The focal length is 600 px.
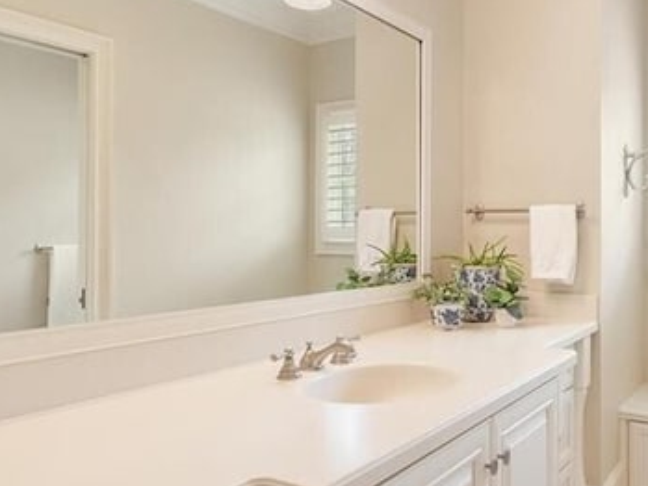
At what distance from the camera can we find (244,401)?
4.21 ft

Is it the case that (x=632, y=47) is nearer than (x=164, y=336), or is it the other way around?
(x=164, y=336)

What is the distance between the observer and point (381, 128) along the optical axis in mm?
2057

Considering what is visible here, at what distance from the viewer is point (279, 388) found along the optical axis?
1379mm

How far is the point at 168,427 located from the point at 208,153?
704 millimetres

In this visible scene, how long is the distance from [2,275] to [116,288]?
8.6 inches

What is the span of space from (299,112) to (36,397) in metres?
0.98

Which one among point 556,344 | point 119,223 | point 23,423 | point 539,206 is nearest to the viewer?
point 23,423

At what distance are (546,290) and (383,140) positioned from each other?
34.8 inches

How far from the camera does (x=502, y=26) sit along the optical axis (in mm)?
2379

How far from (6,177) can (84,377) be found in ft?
1.35

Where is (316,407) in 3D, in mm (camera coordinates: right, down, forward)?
(-7, 324, 1224)

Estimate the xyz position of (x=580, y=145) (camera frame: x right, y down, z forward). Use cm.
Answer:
(99, -38, 217)

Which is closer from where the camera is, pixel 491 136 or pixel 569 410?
pixel 569 410

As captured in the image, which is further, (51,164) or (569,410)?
(569,410)

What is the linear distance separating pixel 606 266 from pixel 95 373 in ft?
5.88

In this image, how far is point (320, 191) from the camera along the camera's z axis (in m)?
1.86

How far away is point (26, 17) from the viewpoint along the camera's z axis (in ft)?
4.06

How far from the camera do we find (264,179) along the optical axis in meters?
1.71

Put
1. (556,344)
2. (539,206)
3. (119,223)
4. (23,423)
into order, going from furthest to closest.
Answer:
(539,206), (556,344), (119,223), (23,423)

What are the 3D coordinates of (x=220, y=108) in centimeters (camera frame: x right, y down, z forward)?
(-25, -35, 159)

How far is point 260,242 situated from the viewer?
1.69m

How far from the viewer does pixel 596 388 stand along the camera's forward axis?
7.17ft
